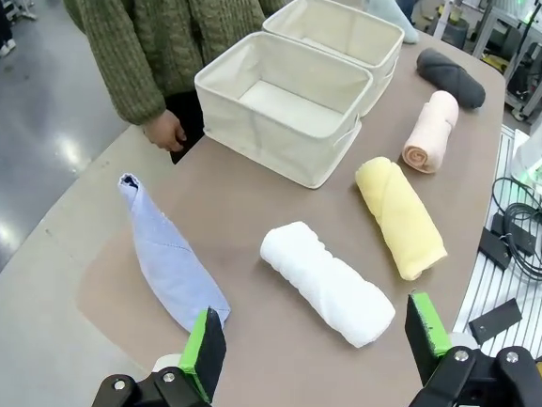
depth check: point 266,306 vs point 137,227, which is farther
Point 266,306
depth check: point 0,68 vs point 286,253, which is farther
Point 0,68
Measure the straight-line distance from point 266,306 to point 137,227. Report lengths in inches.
9.3 inches
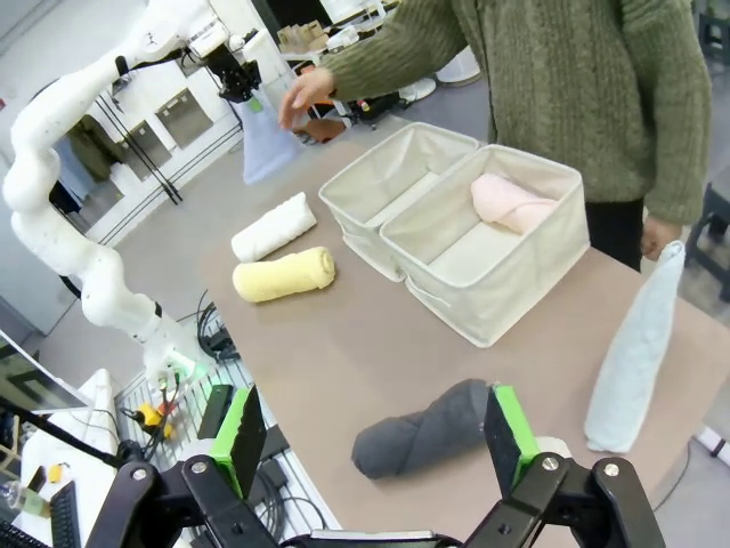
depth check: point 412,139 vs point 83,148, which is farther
Point 83,148
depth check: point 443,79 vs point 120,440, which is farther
Point 443,79
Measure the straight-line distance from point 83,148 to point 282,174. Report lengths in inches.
83.8 inches
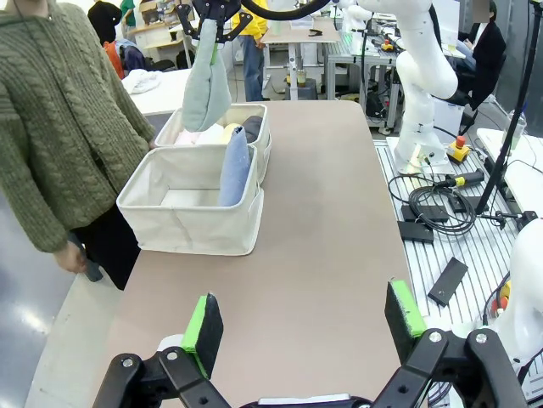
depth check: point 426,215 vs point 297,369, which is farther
Point 426,215
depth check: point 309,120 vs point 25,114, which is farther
Point 309,120
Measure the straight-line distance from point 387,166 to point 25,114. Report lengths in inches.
44.4 inches
